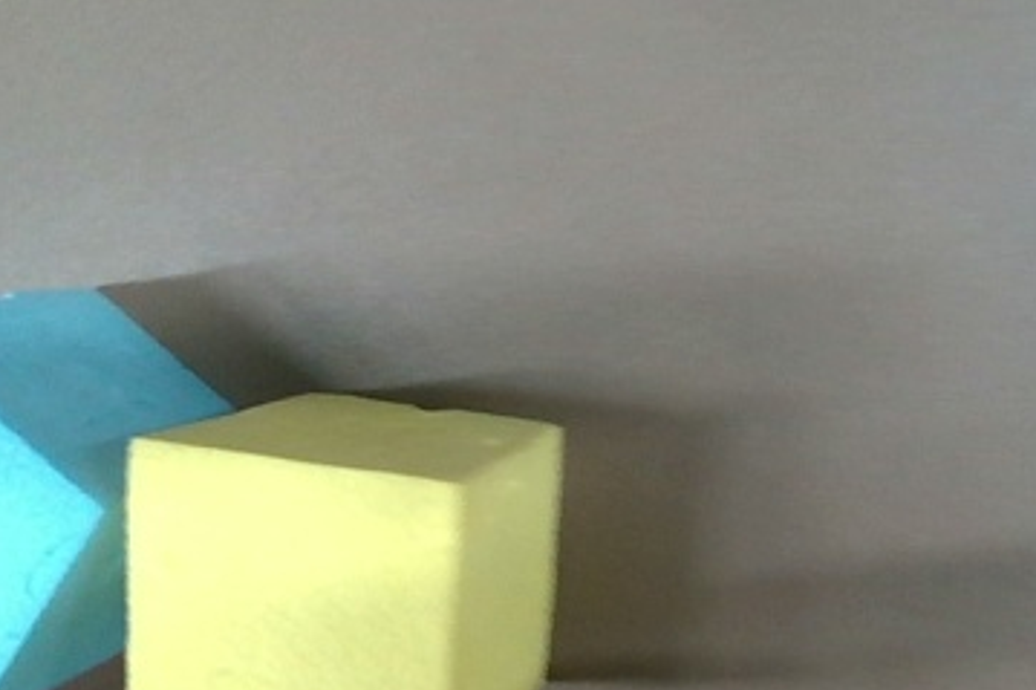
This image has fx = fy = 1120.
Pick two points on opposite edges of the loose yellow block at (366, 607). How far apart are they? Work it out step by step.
Actual size ≈ 8.4 cm
Opposite edges: (128, 592), (551, 620)
Apparent size = √((551 − 128)² + (620 − 592)²) = 424 px
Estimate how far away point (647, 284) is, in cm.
22.9
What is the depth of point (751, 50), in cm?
21.8
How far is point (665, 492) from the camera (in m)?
0.23
